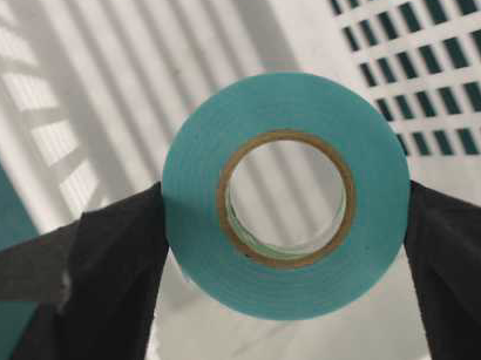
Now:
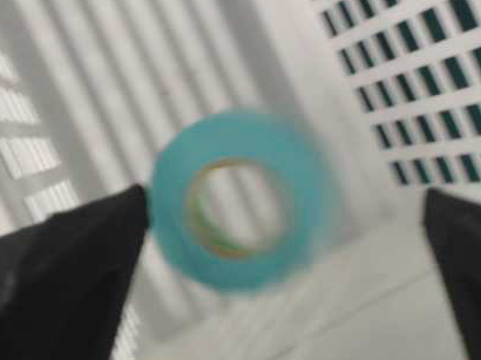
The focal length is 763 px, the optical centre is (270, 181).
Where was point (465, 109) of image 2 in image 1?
[463, 87]
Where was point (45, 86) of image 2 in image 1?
[62, 67]
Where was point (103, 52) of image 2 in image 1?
[117, 33]
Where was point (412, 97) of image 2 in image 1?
[413, 74]
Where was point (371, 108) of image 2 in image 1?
[373, 83]
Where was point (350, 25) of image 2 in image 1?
[353, 5]
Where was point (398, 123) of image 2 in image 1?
[399, 98]
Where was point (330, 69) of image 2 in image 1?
[334, 46]
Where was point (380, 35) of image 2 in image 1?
[383, 15]
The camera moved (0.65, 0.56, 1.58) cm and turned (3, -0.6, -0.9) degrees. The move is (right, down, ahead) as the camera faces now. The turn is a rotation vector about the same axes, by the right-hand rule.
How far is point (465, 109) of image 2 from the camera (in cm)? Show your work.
Same point in image 1: (463, 87)
Lens distortion: small
Without the rotation = (463, 87) rotated by (-3, 0.6, 0.9) degrees = (472, 130)
Shift in y = 130 - 109 = 21 px
Pixels from centre = 130 - 181 = -51 px
Depth = (focal length * move down - pixels from centre * move ahead) / shift = (763 * 0.56 - (-51) * 1.58) / 21 = (427.28 - (-80.58)) / 21 = 507.86 / 21 = 24.2 cm
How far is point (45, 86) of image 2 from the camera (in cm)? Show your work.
Same point in image 1: (62, 67)
Lens distortion: small
Without the rotation = (62, 67) rotated by (-3, 0.6, 0.9) degrees = (73, 105)
Shift in x = 73 - 45 = 28 px
Pixels from centre = 73 - 270 = -197 px
Depth = (focal length * move right - pixels from centre * move ahead) / shift = (763 * 0.65 - (-197) * 1.58) / 28 = (495.95 - (-311.26)) / 28 = 807.21 / 28 = 28.8 cm
